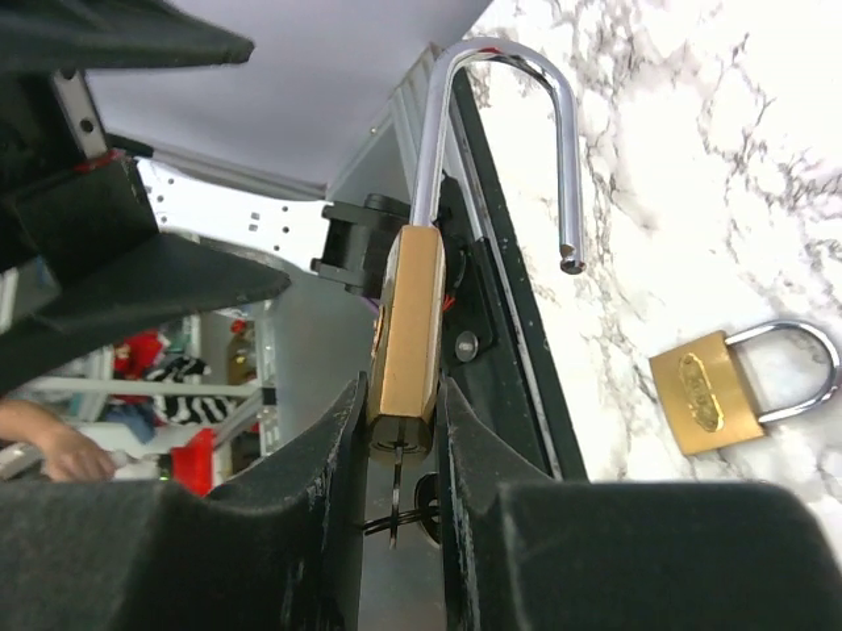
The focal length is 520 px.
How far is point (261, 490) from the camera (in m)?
0.072
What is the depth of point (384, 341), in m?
0.108
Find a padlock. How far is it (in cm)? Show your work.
Location: (705, 395)
Edge pixels: (735, 335), (765, 423)
Span in pixels = sqrt((765 - 735)**2 + (423 - 335)**2) = 93 px
Real span ~ 5.4 cm
Distance from the camera = focal length * real span / span in pixels = 520 * 5.4 / 93 = 30.2 cm
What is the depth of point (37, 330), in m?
0.186
